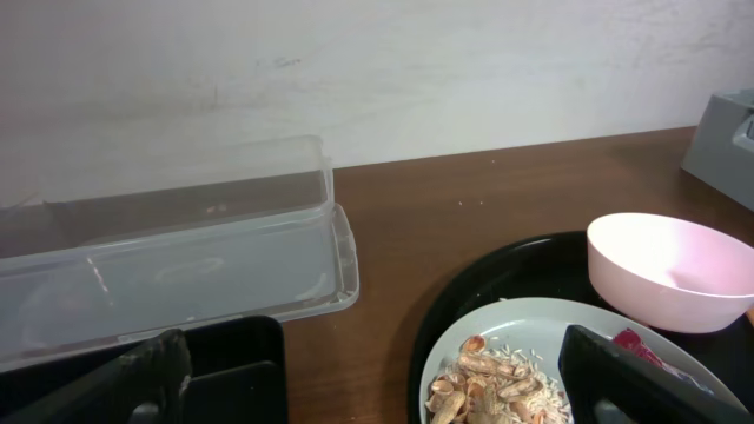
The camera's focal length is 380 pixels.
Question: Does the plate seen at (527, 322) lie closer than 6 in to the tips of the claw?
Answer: no

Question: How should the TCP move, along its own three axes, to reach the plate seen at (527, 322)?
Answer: right 4.7 in, down 5.5 in, forward 6.4 in

